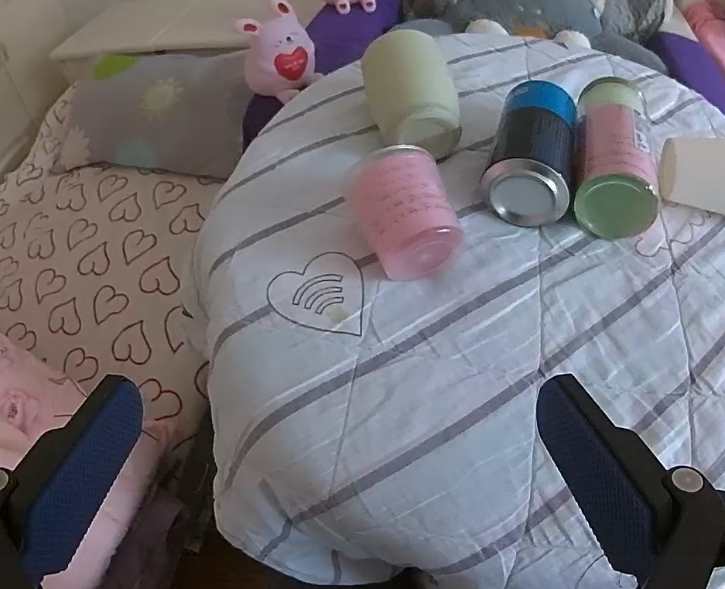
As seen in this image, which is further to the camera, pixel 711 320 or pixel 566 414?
pixel 711 320

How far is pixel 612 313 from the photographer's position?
0.288m

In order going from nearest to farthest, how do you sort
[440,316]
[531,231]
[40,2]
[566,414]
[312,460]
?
[566,414]
[312,460]
[440,316]
[531,231]
[40,2]

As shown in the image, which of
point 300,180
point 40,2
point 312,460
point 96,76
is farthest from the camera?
point 40,2

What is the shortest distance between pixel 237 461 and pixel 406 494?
120 mm

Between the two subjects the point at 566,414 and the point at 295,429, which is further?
the point at 295,429

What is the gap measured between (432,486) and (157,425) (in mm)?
494

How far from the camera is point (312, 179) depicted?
1.217 feet

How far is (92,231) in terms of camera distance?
946 millimetres

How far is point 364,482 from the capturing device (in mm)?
246

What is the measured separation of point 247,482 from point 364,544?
3.51 inches

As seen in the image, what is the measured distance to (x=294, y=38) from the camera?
0.631 meters

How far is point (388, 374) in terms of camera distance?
27.6cm

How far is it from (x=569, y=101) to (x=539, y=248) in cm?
13.0

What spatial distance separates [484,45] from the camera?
49.1cm

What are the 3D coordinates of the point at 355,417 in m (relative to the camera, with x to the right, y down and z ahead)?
(-0.003, 0.070, 0.263)

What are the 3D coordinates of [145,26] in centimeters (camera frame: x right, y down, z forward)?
(-66.4, -80.9, 118.3)

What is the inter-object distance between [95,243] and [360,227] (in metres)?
0.854

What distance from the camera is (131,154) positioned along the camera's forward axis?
3.372 feet

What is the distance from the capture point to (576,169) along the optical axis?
1.027 ft

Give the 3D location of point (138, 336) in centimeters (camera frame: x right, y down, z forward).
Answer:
(-40.3, 8.3, 79.6)

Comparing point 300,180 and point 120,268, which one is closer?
point 300,180

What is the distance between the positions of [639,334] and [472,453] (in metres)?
0.138
